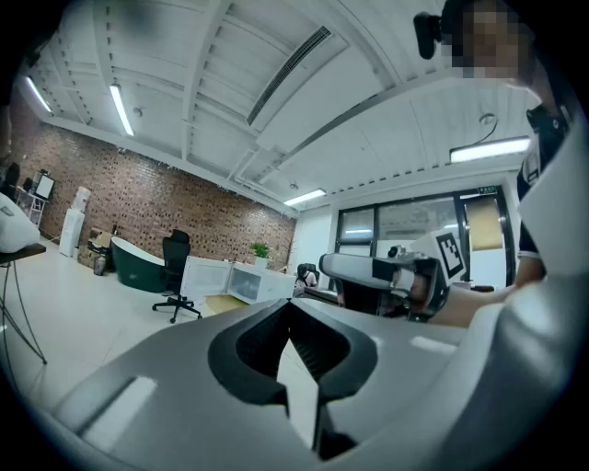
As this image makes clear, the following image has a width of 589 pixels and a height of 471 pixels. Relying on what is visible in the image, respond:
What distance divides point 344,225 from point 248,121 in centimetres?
289.8

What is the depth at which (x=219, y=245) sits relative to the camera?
9.589ft

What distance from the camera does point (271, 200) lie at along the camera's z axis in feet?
12.48

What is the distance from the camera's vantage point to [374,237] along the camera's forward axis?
2650 mm

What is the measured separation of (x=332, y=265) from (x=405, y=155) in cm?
263.4

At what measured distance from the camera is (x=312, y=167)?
2.55m

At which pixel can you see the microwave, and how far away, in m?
[255,282], 0.950 m

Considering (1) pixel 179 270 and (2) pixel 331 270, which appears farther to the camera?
(1) pixel 179 270

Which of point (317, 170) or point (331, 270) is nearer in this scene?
point (331, 270)

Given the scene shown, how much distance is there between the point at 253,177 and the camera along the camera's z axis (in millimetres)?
3236

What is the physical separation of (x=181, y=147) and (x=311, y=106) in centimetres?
292.9

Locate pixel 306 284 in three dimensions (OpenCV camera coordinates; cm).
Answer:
(27.3, 103.0, 266.6)

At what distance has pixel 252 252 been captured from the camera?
3409 millimetres

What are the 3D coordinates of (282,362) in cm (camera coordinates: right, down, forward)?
(-11.3, 144.9, 121.7)

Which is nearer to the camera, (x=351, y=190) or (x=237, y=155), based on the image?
(x=237, y=155)

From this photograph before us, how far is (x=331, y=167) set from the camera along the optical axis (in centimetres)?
245.3

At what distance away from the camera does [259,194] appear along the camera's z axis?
142.60 inches

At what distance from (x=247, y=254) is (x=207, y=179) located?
2.01m
